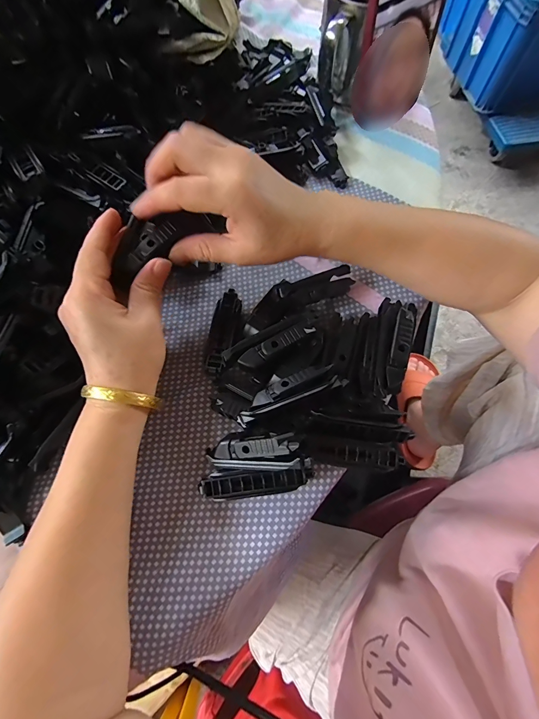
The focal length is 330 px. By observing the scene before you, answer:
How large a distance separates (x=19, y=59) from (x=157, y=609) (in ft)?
1.497

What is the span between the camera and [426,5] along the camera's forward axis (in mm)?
299

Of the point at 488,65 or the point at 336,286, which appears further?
the point at 488,65

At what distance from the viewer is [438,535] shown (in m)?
0.275

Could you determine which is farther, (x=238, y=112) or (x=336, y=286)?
(x=238, y=112)

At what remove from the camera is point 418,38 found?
31.5 cm

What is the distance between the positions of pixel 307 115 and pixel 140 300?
0.281 meters

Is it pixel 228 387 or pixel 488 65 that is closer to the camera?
pixel 228 387

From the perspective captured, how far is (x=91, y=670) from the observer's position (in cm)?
17.4

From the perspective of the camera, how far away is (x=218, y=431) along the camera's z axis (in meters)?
0.264

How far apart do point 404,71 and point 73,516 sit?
19.06 inches

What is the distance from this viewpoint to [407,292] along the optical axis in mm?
299

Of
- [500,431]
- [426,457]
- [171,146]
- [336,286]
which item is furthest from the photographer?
[426,457]

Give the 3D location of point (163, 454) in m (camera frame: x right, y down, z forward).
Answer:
(-0.084, 0.075, 0.259)

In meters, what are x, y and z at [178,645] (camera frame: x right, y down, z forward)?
(-0.062, 0.197, 0.225)

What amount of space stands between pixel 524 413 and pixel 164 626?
40.5cm

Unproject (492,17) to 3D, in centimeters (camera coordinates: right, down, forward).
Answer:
(78.9, -120.9, 115.9)

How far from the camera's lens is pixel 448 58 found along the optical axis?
4.789 ft

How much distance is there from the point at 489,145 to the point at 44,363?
184.4cm

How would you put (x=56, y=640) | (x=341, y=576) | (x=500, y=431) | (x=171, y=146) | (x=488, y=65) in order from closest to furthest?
1. (x=56, y=640)
2. (x=171, y=146)
3. (x=500, y=431)
4. (x=341, y=576)
5. (x=488, y=65)

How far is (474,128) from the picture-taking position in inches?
56.89

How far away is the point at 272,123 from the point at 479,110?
1.503 meters

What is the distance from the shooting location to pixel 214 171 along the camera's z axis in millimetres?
205
